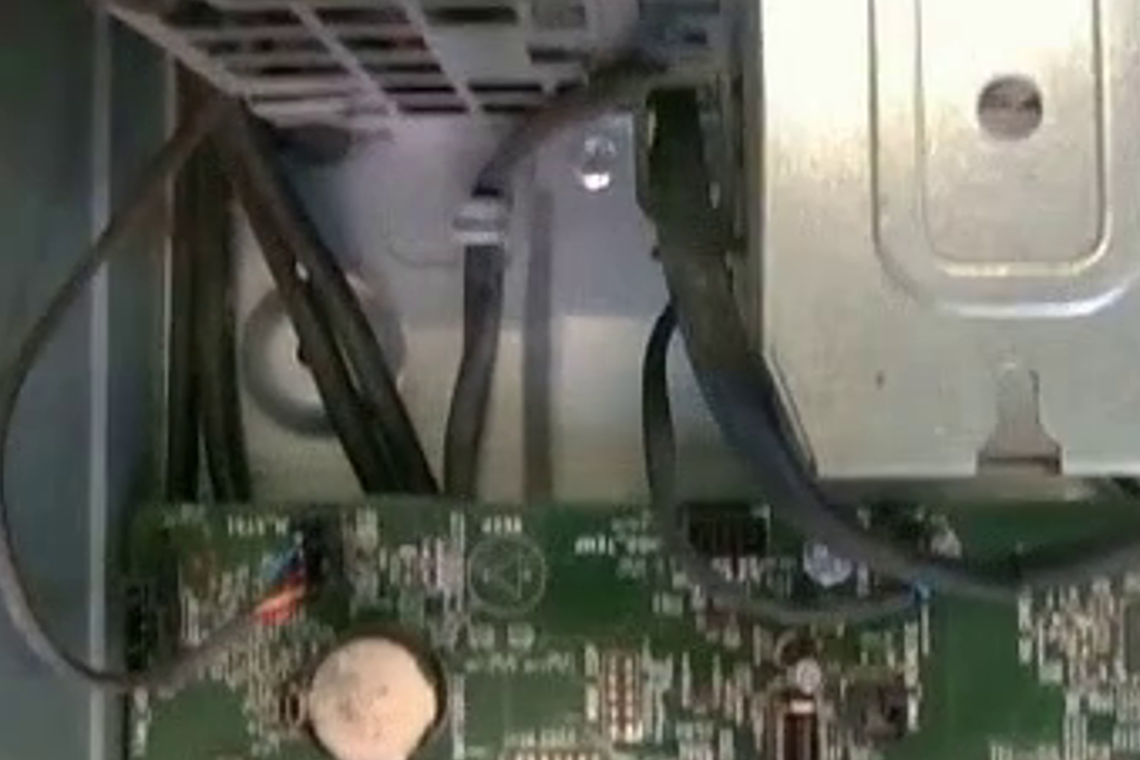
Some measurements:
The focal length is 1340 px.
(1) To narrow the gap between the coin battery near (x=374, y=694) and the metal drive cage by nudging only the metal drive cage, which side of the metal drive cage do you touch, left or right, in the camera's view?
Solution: right
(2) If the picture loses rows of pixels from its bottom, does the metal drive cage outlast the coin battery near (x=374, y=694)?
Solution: yes
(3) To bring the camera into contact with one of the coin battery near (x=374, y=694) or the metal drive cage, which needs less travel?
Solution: the metal drive cage
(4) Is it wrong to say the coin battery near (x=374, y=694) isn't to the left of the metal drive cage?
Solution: yes
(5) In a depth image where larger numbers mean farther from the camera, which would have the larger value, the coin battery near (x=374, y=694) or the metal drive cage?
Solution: the coin battery
